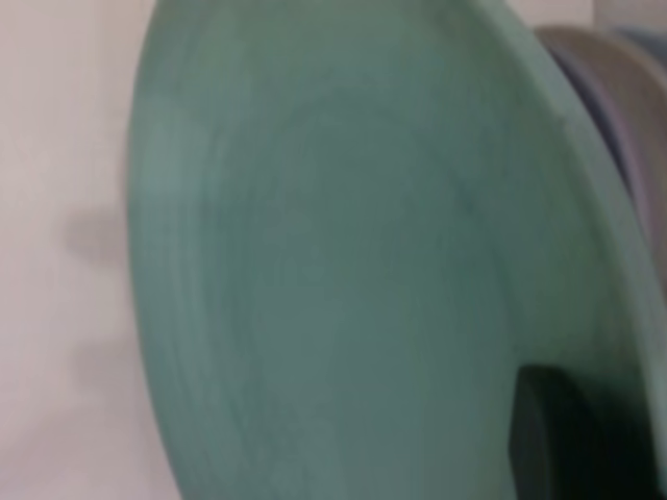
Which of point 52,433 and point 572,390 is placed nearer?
point 572,390

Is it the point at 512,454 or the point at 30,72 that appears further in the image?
the point at 30,72

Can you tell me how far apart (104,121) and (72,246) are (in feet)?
0.233

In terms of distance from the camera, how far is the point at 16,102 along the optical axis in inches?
13.15

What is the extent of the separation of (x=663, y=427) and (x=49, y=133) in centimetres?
32.5

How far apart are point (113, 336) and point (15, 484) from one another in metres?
0.093

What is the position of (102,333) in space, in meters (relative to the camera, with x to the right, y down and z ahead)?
(-0.127, 0.044, 0.360)

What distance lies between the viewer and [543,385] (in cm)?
11.4

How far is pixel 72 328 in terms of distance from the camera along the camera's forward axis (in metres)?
0.353

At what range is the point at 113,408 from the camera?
14.37 inches

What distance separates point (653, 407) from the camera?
108 mm

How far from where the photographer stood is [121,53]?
13.85 inches

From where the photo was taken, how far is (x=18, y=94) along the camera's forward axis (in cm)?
33.4

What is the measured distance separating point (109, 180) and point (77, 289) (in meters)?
0.063

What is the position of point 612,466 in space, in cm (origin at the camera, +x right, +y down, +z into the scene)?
(4.0, 3.0, 9.1)

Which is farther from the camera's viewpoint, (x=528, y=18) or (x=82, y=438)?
(x=528, y=18)

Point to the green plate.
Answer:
(344, 261)

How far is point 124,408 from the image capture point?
0.367 meters
